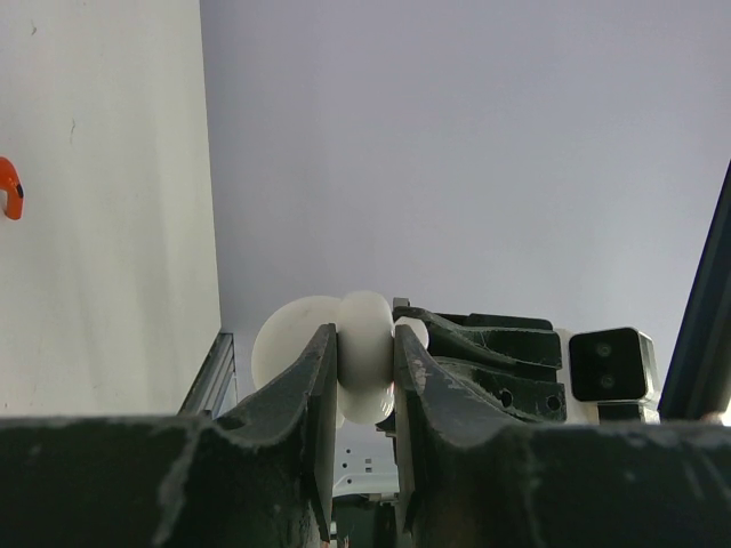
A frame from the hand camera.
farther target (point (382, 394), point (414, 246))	point (414, 246)
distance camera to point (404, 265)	78.6 centimetres
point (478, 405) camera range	8.2 centimetres
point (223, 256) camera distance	75.1 centimetres
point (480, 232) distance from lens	78.0 centimetres
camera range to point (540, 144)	74.2 centimetres
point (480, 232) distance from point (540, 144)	17.6 centimetres
